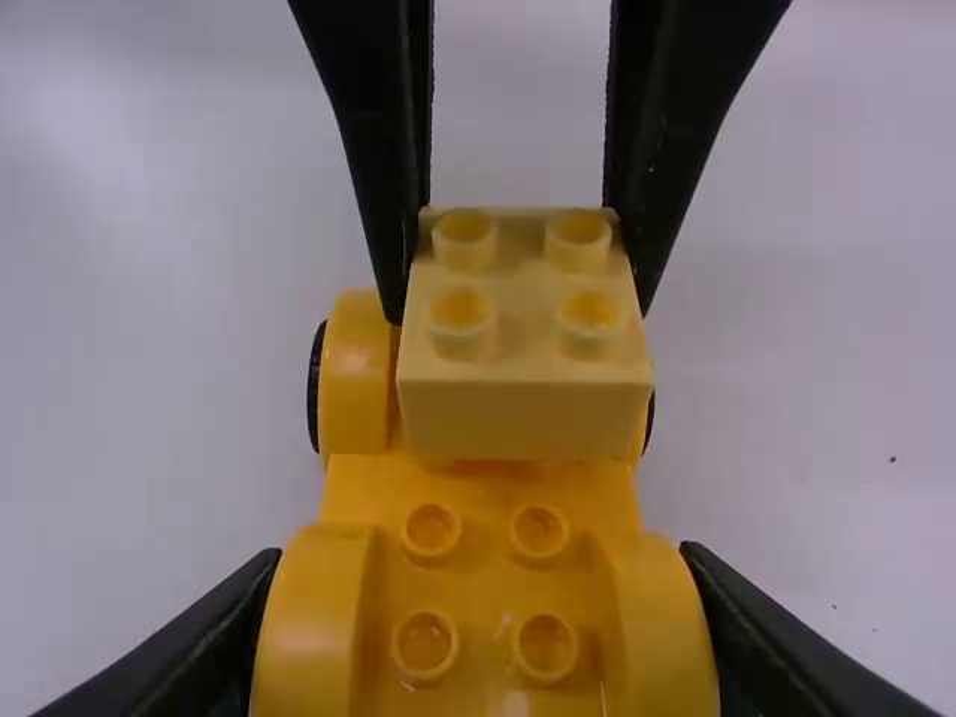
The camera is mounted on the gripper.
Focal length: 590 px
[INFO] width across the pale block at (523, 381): 1.3 inches.
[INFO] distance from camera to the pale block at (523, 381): 3.0 inches.
